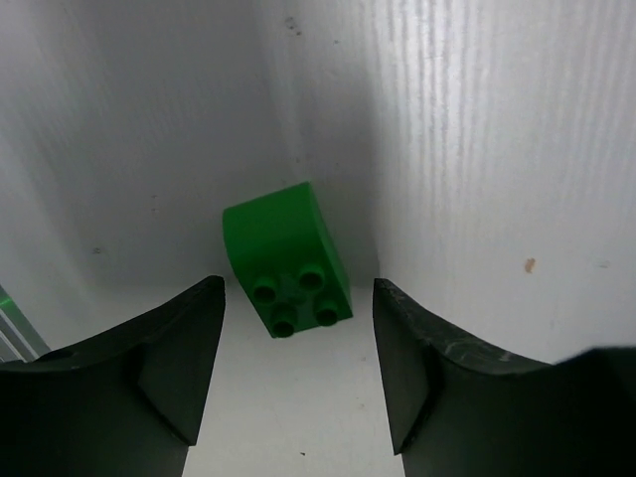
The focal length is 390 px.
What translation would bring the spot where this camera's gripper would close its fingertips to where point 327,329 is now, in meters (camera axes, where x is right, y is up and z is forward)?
(0.013, -0.021, 0.018)

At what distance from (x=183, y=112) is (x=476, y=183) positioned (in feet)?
0.323

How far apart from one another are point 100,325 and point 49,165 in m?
0.072

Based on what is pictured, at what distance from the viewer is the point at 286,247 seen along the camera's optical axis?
123mm

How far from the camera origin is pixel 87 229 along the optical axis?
14.0cm

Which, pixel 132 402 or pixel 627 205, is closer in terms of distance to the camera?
pixel 132 402

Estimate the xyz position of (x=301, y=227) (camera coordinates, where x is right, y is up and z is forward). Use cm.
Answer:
(-0.3, 0.5, 12.3)

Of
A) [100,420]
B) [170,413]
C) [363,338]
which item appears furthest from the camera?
[363,338]

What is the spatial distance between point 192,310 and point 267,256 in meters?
0.028

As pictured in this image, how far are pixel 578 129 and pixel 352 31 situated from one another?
7.9 centimetres

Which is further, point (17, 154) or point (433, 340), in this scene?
point (17, 154)

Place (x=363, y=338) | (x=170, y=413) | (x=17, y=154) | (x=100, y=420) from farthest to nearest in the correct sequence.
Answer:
(x=363, y=338)
(x=17, y=154)
(x=170, y=413)
(x=100, y=420)

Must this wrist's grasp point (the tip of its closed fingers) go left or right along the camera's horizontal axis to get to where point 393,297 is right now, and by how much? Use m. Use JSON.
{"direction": "right", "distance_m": 0.030}

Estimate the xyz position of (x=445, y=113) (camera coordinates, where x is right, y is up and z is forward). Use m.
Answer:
(0.042, 0.040, 0.120)

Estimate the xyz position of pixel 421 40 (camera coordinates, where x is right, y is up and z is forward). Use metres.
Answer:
(0.031, 0.057, 0.109)

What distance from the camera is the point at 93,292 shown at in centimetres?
15.6

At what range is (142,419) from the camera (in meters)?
0.083

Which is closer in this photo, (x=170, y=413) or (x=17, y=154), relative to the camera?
(x=170, y=413)

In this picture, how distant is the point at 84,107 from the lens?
0.388ft

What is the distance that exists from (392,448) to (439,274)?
12.0 centimetres

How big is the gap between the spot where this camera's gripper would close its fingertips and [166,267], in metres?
0.051

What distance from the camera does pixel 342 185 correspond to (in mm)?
132

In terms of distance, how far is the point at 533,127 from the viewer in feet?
0.401

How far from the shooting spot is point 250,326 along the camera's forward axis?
0.166 metres

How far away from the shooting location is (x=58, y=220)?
13.8 cm

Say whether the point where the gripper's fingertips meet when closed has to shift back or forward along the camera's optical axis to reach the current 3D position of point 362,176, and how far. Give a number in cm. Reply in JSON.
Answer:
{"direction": "back", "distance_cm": 1.9}

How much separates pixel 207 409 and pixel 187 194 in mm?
119
